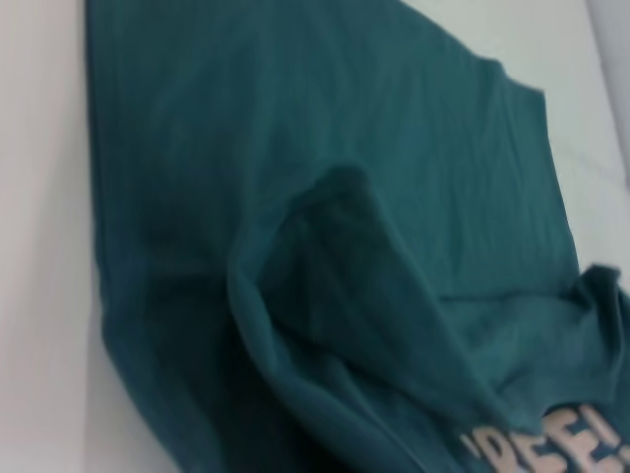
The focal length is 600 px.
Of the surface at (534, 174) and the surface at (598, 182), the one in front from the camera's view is the surface at (534, 174).
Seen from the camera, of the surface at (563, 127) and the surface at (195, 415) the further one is the surface at (563, 127).
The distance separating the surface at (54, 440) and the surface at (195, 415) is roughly 5.6 centimetres.
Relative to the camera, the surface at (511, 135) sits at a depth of 57.7 centimetres.
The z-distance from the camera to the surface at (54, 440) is 21.4 centimetres.
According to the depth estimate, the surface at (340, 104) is 39.0 centimetres from the camera.
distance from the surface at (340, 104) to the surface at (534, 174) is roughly 28.4 centimetres
